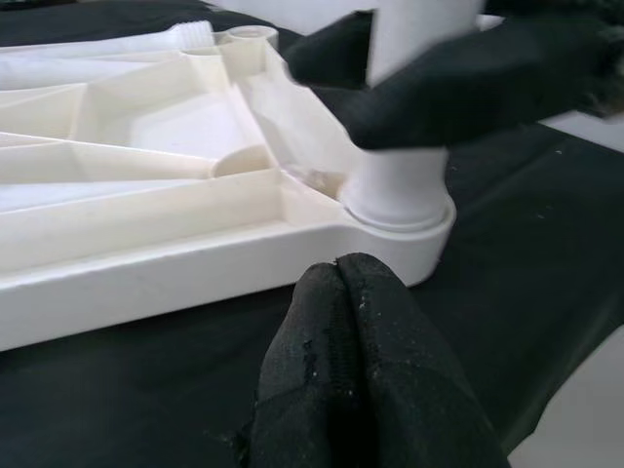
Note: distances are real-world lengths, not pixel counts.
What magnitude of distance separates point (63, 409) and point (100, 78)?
0.681 feet

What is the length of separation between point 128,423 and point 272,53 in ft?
0.930

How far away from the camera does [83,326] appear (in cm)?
14.9

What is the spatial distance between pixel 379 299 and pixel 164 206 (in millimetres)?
113

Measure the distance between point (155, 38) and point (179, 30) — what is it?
0.019 meters

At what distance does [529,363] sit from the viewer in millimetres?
169

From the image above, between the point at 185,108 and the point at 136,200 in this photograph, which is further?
the point at 185,108

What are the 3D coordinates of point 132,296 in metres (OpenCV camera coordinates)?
(-0.069, 0.024, 0.147)

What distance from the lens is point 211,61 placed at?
290 millimetres

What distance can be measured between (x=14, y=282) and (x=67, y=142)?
0.222 ft

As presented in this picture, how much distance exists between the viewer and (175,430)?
0.135 meters

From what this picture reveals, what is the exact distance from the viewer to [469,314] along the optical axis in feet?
0.596

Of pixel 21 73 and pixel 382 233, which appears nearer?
pixel 382 233

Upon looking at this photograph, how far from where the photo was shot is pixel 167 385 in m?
0.148

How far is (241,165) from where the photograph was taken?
0.575 ft

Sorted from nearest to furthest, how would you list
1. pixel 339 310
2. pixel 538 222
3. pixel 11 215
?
pixel 339 310
pixel 11 215
pixel 538 222

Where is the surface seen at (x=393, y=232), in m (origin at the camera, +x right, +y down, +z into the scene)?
(0.031, -0.001, 0.156)

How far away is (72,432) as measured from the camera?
0.134 meters

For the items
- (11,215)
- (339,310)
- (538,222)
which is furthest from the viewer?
(538,222)

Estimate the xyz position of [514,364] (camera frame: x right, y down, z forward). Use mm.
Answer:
(85, 55, 166)

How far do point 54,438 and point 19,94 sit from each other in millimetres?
188

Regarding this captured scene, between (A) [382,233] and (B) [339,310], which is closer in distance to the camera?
(B) [339,310]

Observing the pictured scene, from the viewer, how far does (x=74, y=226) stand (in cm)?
14.8
